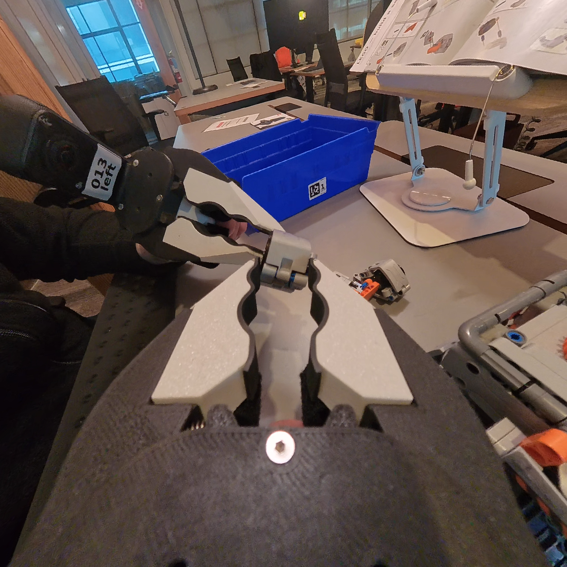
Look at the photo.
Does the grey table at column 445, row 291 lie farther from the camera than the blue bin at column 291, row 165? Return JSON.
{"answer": false}

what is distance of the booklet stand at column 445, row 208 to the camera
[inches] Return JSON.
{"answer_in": 14.4}

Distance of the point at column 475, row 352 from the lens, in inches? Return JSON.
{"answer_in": 4.3}

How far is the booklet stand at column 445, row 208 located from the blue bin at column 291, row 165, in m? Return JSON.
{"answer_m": 0.247}

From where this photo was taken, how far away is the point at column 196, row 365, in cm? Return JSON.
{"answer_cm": 7.1}

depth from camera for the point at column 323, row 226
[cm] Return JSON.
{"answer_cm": 40.7}

